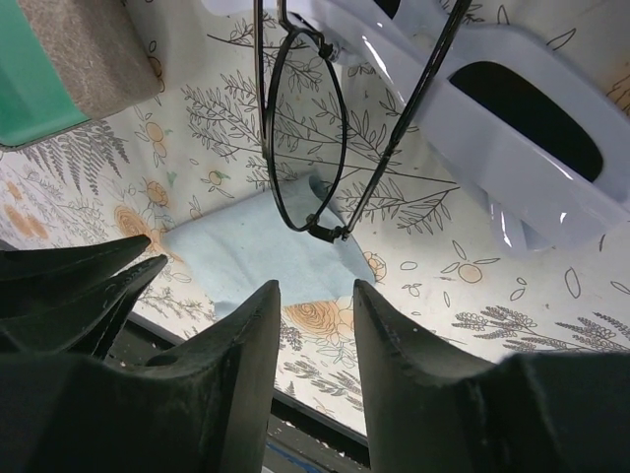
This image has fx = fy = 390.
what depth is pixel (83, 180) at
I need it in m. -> 0.277
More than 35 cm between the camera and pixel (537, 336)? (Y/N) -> N
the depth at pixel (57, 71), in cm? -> 12.1
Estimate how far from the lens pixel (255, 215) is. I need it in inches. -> 7.9
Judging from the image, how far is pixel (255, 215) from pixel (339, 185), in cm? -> 5.7
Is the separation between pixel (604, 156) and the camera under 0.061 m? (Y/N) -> N
